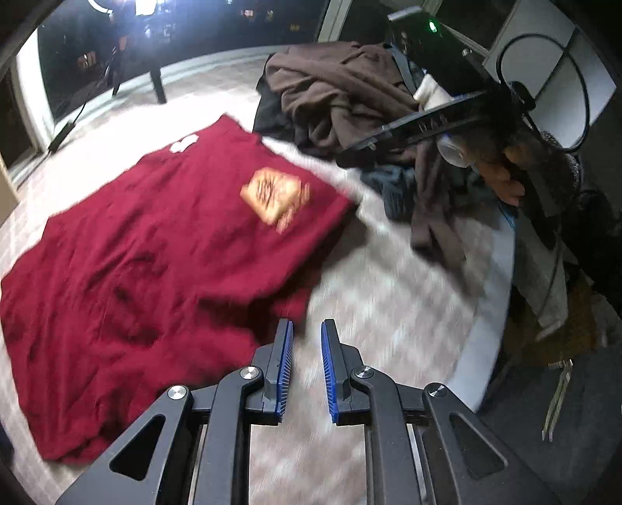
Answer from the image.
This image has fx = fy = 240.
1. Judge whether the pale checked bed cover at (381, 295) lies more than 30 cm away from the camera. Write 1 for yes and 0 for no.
0
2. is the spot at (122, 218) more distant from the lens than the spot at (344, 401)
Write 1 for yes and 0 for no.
1
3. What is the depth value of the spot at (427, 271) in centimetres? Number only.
25.8
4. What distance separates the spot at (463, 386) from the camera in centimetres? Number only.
20.1
